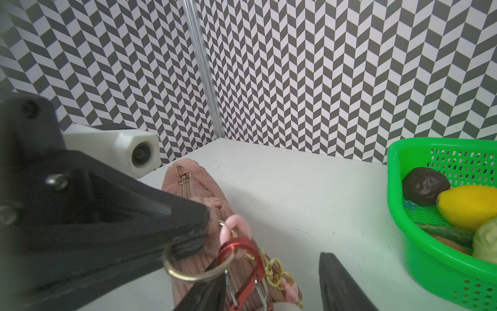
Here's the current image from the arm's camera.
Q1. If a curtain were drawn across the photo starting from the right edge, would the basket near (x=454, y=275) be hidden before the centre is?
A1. yes

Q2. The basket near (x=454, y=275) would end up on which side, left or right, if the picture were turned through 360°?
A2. right

